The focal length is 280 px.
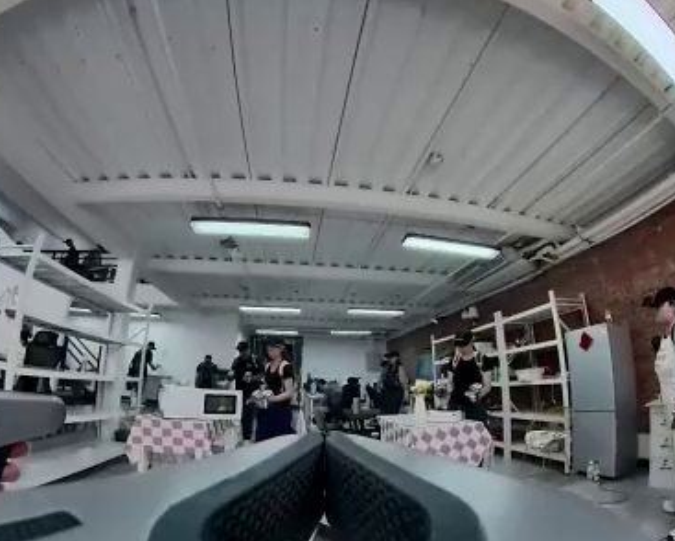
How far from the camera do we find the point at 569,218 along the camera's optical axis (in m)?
2.914

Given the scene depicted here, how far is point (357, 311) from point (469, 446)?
3.510 meters

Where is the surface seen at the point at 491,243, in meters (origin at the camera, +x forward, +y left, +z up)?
(3.574, -2.110, 0.398)

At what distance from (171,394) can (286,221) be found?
1797 mm

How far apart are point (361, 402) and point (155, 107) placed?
3.959 m

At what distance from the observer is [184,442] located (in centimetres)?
164.9

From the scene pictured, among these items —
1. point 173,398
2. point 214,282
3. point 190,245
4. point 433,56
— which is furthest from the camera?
point 214,282

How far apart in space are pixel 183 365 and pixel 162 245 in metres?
2.412

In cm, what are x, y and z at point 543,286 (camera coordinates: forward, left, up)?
(342.8, -289.3, -15.7)

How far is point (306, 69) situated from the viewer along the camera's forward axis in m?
1.566

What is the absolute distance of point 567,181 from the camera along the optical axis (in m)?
2.342

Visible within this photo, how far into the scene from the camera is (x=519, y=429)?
312.7 cm

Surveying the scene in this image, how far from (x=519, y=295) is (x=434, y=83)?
3483 millimetres

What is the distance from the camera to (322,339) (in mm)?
5650

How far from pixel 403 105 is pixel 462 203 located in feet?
4.495

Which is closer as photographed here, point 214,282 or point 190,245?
point 190,245

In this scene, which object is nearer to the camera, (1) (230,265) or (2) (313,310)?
(1) (230,265)

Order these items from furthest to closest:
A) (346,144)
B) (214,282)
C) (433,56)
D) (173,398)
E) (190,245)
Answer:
(214,282)
(190,245)
(346,144)
(173,398)
(433,56)

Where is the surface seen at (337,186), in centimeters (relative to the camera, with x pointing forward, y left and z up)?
(260.7, -0.2, 79.2)

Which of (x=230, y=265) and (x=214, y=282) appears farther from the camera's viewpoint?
(x=214, y=282)

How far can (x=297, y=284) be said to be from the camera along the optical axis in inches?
191.02

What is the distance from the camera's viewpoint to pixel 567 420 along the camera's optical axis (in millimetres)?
2150

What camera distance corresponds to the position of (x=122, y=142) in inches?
75.76
